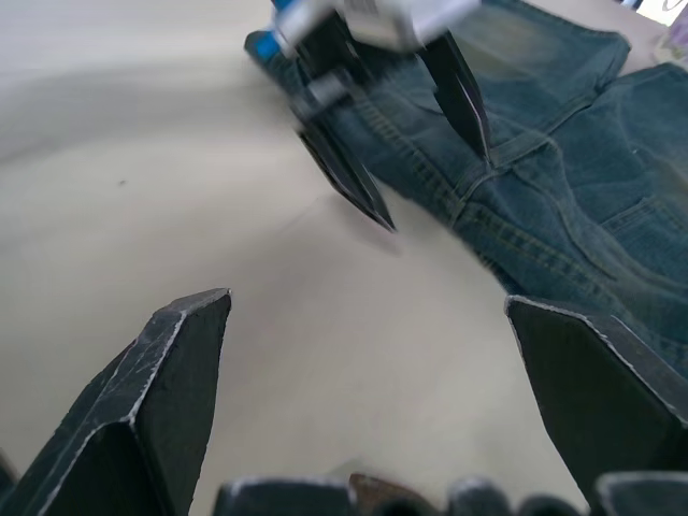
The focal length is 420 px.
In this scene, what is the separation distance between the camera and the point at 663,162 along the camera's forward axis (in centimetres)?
32.1

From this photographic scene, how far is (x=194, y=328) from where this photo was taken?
0.257 ft

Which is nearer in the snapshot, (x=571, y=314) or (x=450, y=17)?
(x=571, y=314)

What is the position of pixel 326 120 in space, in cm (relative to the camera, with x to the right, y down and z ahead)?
(-1.0, -7.4, 23.3)

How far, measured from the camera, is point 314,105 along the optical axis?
0.722 ft

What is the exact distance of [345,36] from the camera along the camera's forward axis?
0.648 feet

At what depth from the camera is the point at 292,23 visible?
203 millimetres

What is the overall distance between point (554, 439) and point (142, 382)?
7.8 cm

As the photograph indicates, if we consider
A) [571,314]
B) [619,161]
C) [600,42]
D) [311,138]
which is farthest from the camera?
[600,42]

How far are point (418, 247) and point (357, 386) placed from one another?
92 mm

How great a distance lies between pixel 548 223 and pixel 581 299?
0.051 m

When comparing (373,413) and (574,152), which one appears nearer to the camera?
(373,413)

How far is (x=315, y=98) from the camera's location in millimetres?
217

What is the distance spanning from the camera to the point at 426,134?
11.38 inches

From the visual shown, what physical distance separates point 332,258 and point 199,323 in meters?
0.153

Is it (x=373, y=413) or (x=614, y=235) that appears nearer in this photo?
(x=373, y=413)

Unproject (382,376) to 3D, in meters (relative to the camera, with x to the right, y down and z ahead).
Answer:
(0.017, 0.056, 0.197)

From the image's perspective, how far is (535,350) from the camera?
91 millimetres

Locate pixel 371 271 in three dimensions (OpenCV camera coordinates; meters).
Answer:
(0.015, 0.008, 0.232)

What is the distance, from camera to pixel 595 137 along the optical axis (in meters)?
0.326

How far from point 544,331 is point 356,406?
117mm

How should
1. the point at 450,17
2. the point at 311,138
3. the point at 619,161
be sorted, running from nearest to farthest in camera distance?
the point at 450,17 < the point at 311,138 < the point at 619,161

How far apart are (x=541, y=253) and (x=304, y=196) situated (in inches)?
5.53
